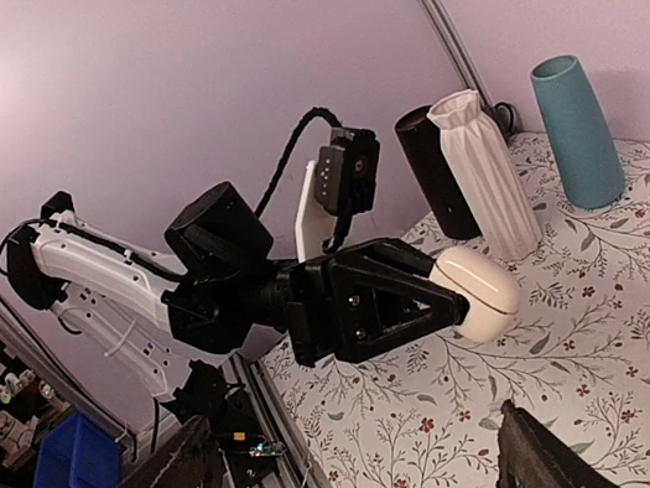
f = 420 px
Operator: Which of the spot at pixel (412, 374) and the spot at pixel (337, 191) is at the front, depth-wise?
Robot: the spot at pixel (337, 191)
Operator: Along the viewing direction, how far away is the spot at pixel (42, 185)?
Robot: 60.1 cm
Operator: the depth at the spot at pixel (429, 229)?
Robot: 74.6 cm
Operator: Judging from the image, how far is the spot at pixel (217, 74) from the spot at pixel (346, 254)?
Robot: 54.1 cm
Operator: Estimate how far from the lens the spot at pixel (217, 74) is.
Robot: 66.6 cm
